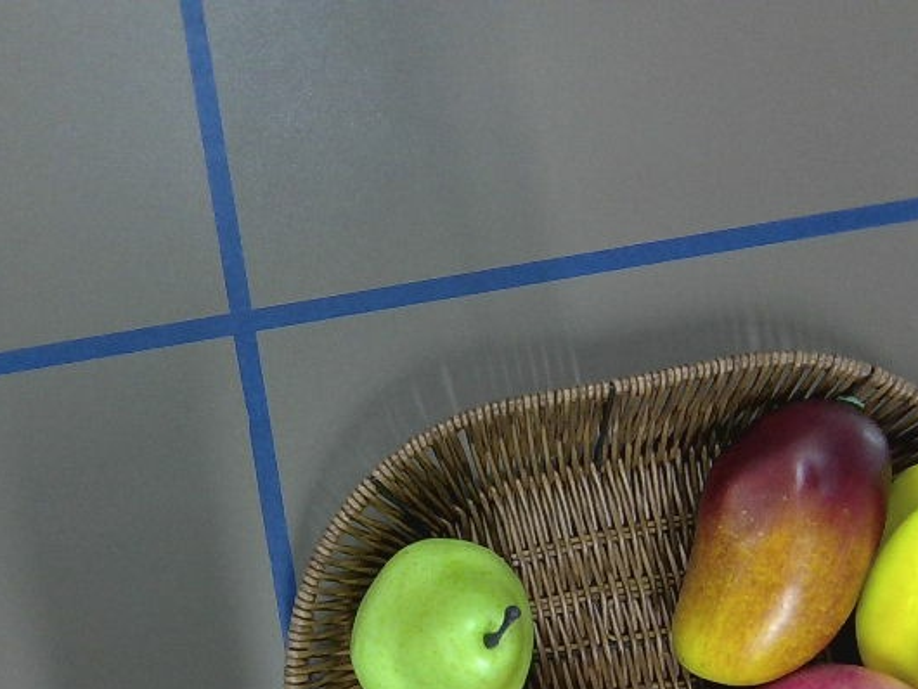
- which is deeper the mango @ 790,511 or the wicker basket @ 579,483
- The wicker basket.
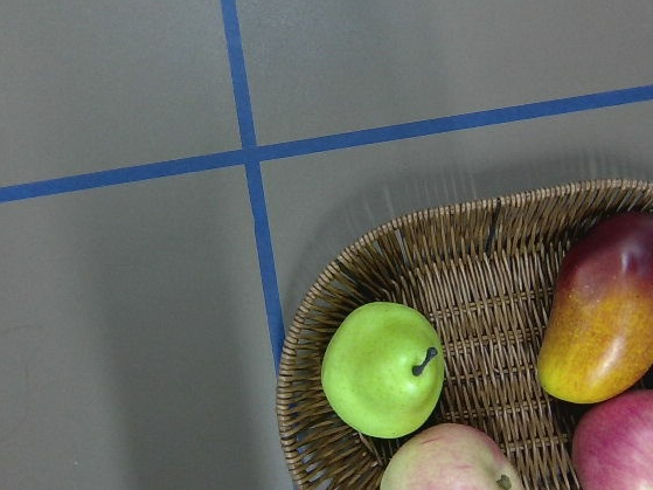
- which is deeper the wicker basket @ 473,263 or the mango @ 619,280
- The wicker basket.
